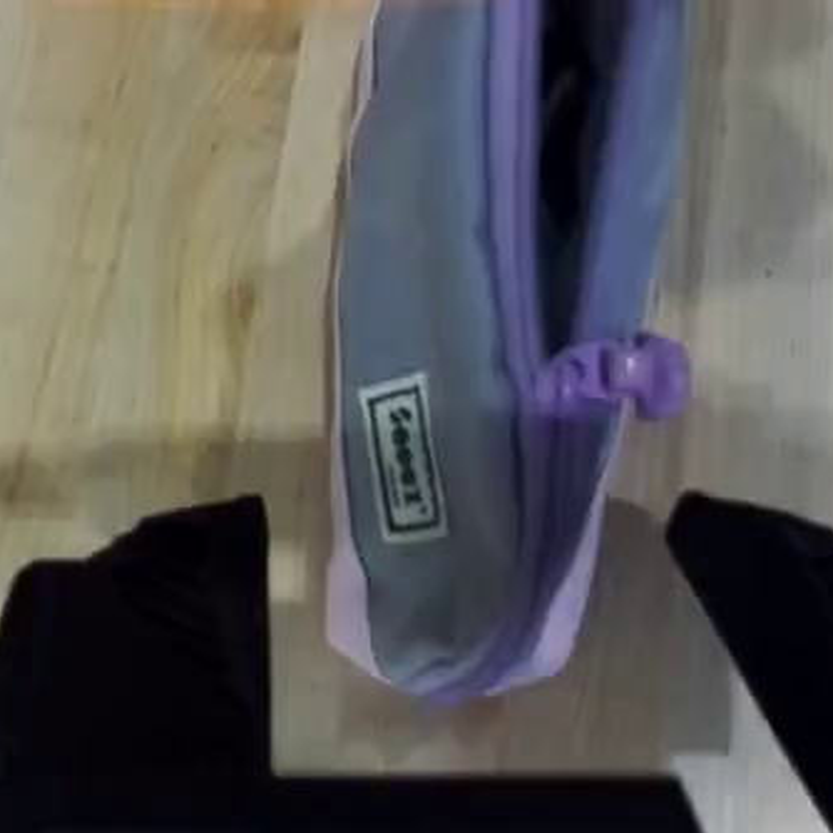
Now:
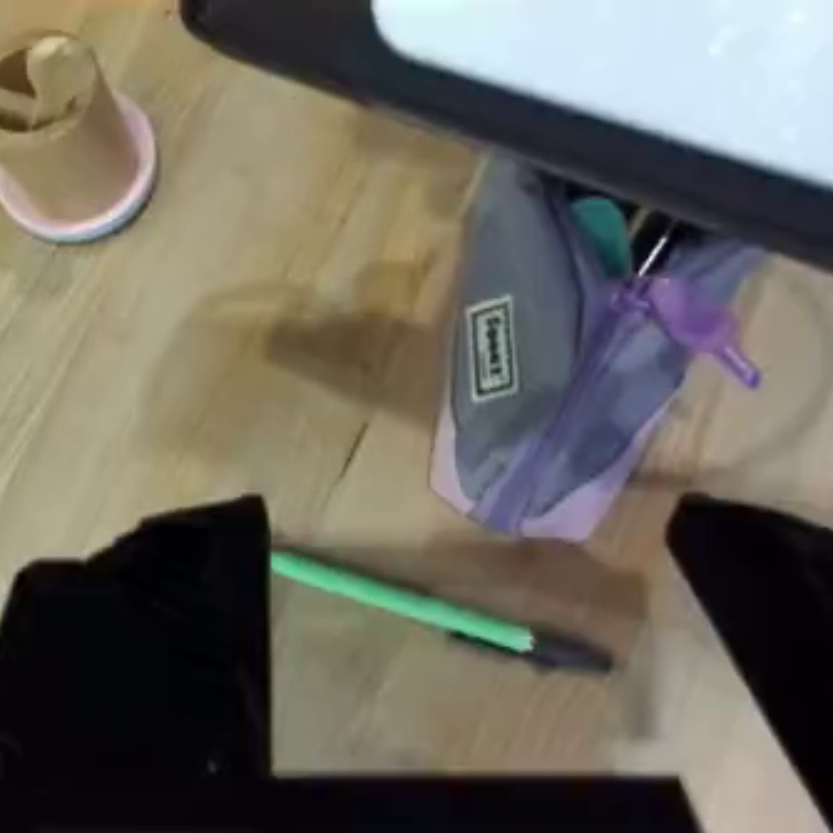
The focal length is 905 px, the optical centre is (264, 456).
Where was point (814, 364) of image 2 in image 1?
[800, 332]
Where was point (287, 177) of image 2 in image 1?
[17, 221]
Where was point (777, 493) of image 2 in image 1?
hidden
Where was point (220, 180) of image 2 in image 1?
out of view
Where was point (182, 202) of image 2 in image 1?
out of view
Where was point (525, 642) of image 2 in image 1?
out of view
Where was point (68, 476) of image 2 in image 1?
out of view
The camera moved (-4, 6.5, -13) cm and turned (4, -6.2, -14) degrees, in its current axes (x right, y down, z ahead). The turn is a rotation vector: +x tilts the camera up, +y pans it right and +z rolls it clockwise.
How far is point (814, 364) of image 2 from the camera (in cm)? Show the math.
Match in image 1: (800, 332)
Lens distortion: small
Without the rotation = (800, 332) rotated by (-4, 6.2, 14) degrees = (947, 544)
Shift in y = 544 - 364 = 180 px
Pixels from centre = 544 - 456 = 88 px
Depth = (focal length · move down - pixels from centre · move ahead) / shift = (905 · 6.5 - 88 · (-13)) / 180 = (5882.5 - (-1144)) / 180 = 7026.5 / 180 = 39.0 cm
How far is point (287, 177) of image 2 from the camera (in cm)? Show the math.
Match in image 1: (17, 221)
Lens distortion: small
Without the rotation = (17, 221) rotated by (-4, 6.2, 14) degrees = (176, 252)
Shift in x = 176 - 287 = -111 px
Pixels from centre = 176 - 264 = -88 px
Depth = (focal length · move right - pixels from centre · move ahead) / shift = (905 · (-4) - (-88) · (-13)) / (-111) = (-3620 - 1144) / (-111) = -4764 / (-111) = 42.9 cm
